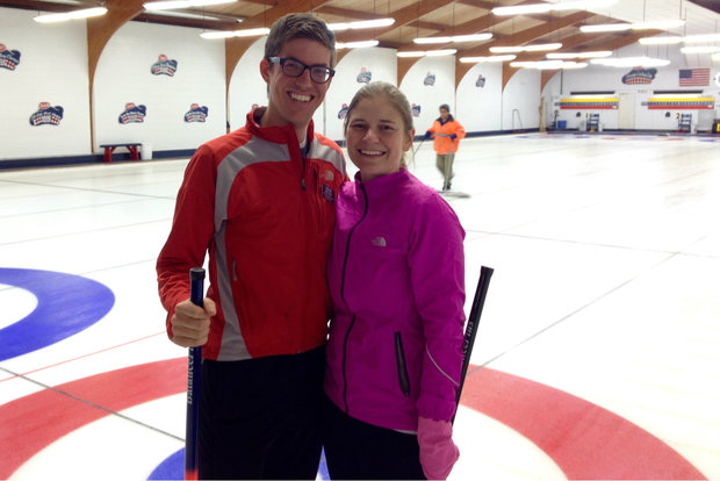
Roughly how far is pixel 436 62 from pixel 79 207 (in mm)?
24981

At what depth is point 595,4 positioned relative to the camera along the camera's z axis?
14.6 metres

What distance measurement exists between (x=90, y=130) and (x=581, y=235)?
15.4 metres

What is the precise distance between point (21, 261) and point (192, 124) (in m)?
16.0

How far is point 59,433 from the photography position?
326 centimetres

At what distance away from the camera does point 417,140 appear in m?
31.7

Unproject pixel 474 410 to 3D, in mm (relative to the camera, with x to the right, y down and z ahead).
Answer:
(605, 900, 3596)

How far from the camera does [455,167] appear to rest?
60.5ft

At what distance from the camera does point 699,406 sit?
3.70 meters

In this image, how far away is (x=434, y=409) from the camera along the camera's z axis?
1.67 meters

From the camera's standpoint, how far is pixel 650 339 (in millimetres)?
4758

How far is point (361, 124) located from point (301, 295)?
19.6 inches

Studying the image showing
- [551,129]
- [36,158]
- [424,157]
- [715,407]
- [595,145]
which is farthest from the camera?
[551,129]

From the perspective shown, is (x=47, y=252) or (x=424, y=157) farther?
(x=424, y=157)

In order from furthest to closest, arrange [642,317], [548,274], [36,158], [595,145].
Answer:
[595,145], [36,158], [548,274], [642,317]

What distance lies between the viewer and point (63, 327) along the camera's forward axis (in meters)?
4.95

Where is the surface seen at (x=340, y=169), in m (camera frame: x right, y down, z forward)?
(-0.06, -0.22, 2.12)

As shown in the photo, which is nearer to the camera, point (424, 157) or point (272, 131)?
point (272, 131)

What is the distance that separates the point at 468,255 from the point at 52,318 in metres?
4.24

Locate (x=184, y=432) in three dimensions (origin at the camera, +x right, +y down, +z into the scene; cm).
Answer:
(-86, 93, 330)

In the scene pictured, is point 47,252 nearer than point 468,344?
No

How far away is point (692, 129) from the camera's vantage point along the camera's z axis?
38.6 metres

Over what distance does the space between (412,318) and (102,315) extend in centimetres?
408
